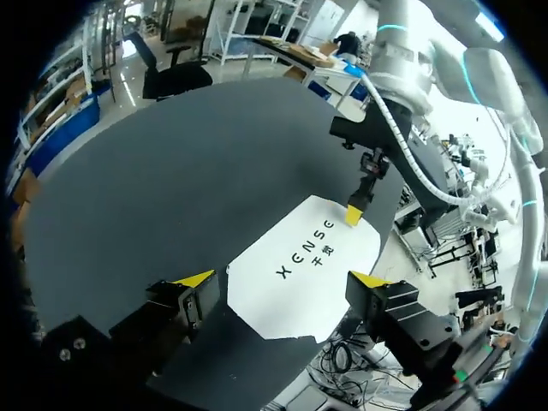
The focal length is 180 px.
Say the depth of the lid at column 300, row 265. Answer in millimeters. 295 millimeters
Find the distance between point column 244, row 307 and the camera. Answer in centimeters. 23.8 centimeters
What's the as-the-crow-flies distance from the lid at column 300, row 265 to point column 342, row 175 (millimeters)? 271 millimeters
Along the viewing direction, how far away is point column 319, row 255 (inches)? 12.4 inches
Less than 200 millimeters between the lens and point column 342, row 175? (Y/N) N
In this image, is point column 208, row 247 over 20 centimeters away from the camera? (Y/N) Y
